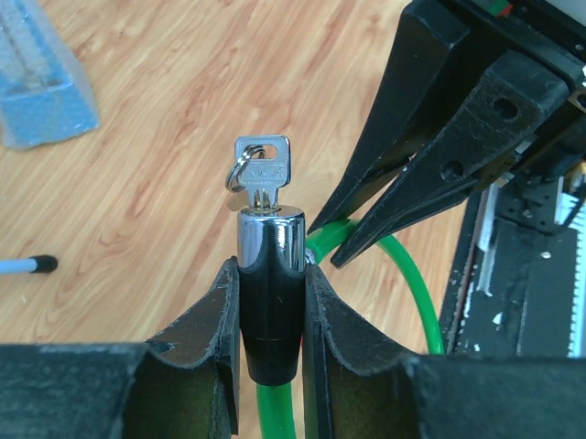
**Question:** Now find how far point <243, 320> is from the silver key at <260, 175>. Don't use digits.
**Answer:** Forty-eight millimetres.

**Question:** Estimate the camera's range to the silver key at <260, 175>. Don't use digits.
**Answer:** One hundred twenty-two millimetres.

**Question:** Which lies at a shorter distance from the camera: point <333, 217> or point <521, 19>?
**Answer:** Point <521, 19>.

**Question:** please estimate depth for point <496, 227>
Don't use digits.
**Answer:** Four hundred ninety-two millimetres.

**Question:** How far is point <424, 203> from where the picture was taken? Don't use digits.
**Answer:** One hundred sixty-six millimetres.

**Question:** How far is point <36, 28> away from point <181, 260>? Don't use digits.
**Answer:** Two hundred seventy-one millimetres.

